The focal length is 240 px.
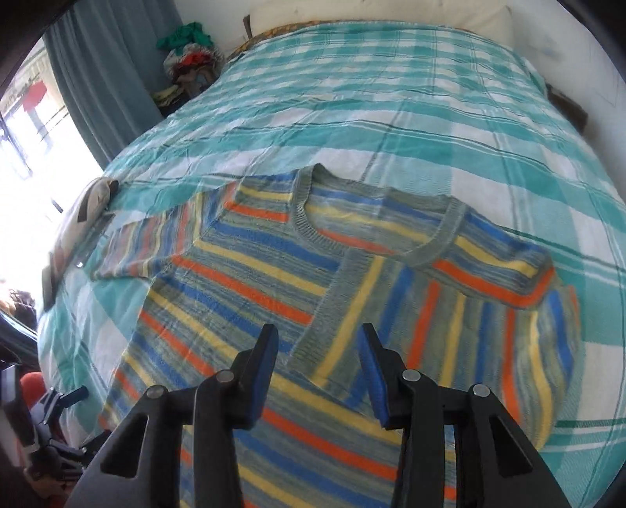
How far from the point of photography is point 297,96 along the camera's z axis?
52.1cm

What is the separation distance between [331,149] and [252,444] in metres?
0.336

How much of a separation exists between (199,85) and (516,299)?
7.729ft

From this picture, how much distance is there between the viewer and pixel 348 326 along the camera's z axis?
0.565ft

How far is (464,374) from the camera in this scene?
133 mm

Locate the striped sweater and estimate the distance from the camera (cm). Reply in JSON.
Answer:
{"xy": [243, 281], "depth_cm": 21.4}

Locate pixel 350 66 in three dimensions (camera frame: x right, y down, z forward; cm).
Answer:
(13.2, -77.3, 67.2)

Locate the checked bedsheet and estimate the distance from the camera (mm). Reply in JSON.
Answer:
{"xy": [430, 117], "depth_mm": 326}

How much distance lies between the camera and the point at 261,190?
0.279 m

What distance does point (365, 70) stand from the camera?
617mm

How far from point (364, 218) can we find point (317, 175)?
8.4cm

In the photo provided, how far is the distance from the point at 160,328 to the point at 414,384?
24.1 centimetres

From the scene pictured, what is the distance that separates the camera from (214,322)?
0.648 feet

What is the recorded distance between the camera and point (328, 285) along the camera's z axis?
193 millimetres

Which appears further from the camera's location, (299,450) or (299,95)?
(299,95)

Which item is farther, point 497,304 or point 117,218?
point 117,218

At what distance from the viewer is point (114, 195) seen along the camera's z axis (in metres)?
0.481

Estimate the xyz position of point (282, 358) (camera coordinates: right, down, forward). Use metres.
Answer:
(-0.025, 0.067, 0.169)
